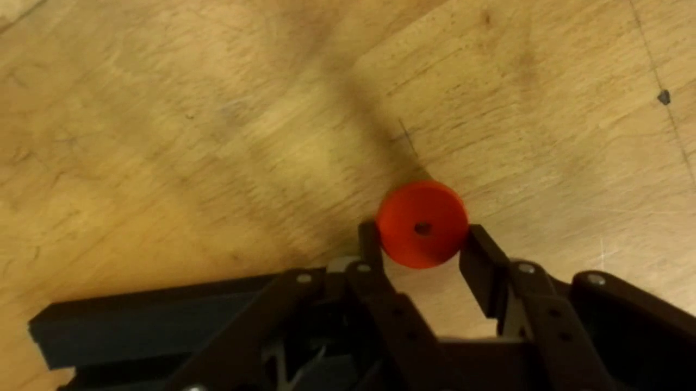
From the camera's point of view, which is nearer: the spot at pixel <74, 202> or the spot at pixel <71, 18>? Answer in a sentence.
It's the spot at pixel <71, 18>.
Say the depth of the spot at pixel <154, 28>. Tell me briefly.
Depth: 5.7 in.
The spot at pixel <154, 28> from the spot at pixel <598, 205>, distance? Answer in a sentence.
The distance is about 7.5 in.
At what distance from the camera does the spot at pixel <598, 205> appear? Tell me briefly.
Around 6.8 in.
